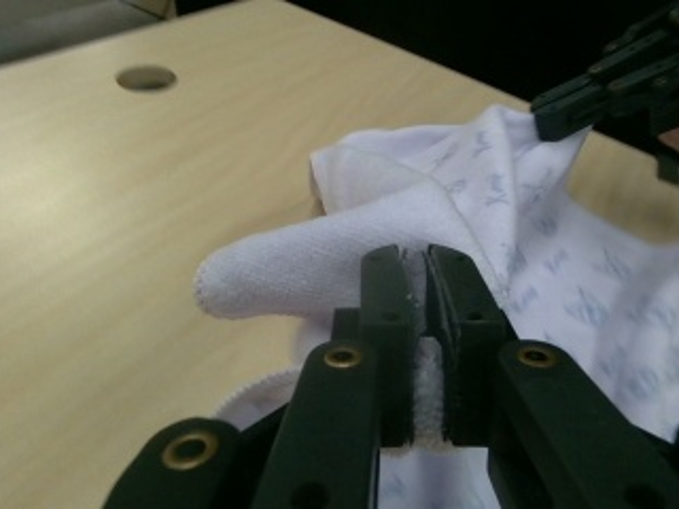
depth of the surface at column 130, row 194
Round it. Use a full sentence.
The surface at column 130, row 194 sits 12 inches from the camera.
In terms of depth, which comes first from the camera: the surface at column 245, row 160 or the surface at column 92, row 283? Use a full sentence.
Of the surface at column 245, row 160 and the surface at column 92, row 283, the shallower in depth is the surface at column 92, row 283.
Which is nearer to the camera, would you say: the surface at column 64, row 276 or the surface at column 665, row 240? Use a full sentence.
Checking the surface at column 64, row 276 against the surface at column 665, row 240, the one with less depth is the surface at column 64, row 276.
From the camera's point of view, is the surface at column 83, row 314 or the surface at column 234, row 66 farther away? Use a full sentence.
Between the surface at column 83, row 314 and the surface at column 234, row 66, the one that lies farther from the camera is the surface at column 234, row 66.
